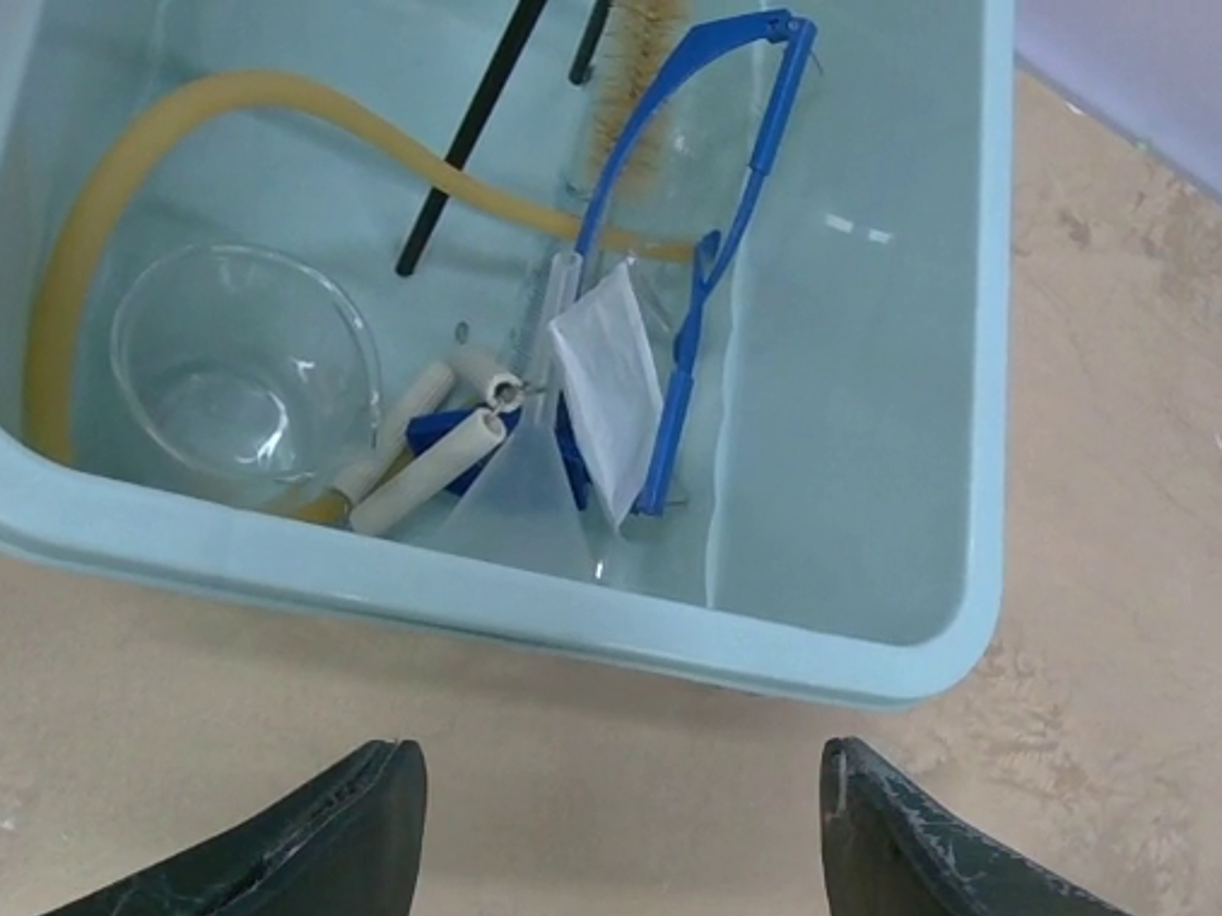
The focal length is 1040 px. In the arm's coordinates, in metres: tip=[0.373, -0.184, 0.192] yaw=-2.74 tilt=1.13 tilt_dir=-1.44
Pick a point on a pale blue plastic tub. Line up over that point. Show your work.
Pale blue plastic tub: pixel (818, 596)
Going straight down, the gripper lands at: (340, 794)
Error right in the picture ≈ 0.099 m
Error up in the picture ≈ 0.051 m
Picture right, in the arm's axes = (cos(yaw), sin(yaw)) = (cos(-2.74), sin(-2.74)) = (-0.920, -0.391)
Picture up, in the arm's axes = (-sin(yaw), cos(yaw)) = (0.391, -0.920)
Move = error right × picture right + error up × picture up = 0.099 × (-0.920, -0.391) + 0.051 × (0.391, -0.920) = (-0.071, -0.086) m
New position = tip + move = (0.373, -0.184) + (-0.071, -0.086) = (0.302, -0.270) m
Length of the move = √((-0.071)² + (-0.086)²) = 0.112 m
Lined up before moving (within 0.02 m)? 0.112 ≥ 0.02, so no
